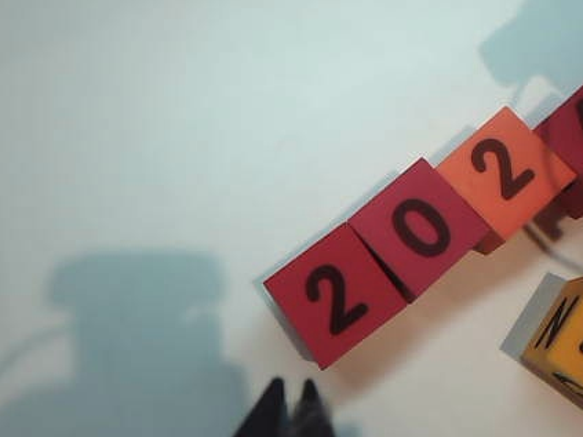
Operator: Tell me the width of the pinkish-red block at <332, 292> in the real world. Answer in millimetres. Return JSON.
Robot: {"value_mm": 50}
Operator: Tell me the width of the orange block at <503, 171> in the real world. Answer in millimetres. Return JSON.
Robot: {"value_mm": 48}
